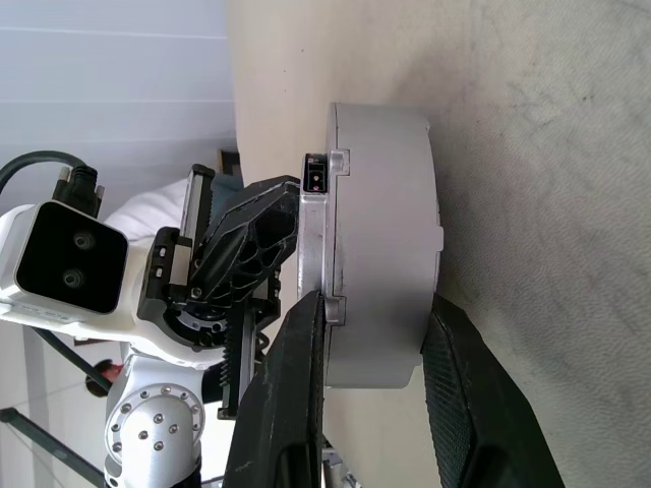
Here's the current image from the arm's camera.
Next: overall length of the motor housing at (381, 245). 0.073 m
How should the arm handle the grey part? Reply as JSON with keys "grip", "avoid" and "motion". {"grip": "keep the fingers flat on opposite sides of the casing", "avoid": "pressing on the small black connector on its edge", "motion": "move slowly and don't pull against the other gripper"}
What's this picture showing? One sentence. A wrist-camera view of a black two-finger gripper holding a grey casing while a second, white robot arm works at its other side.
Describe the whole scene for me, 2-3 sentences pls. Two black gripper fingers at the bottom of the frame are closed around a grey casing with a rounded side, set against a pale, scuffed surface. To the left, a white robot arm with a black gripper and a camera module reaches in to the same part. Behind that arm are a pale wall with horizontal lines and some white fabric.
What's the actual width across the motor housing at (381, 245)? 0.032 m
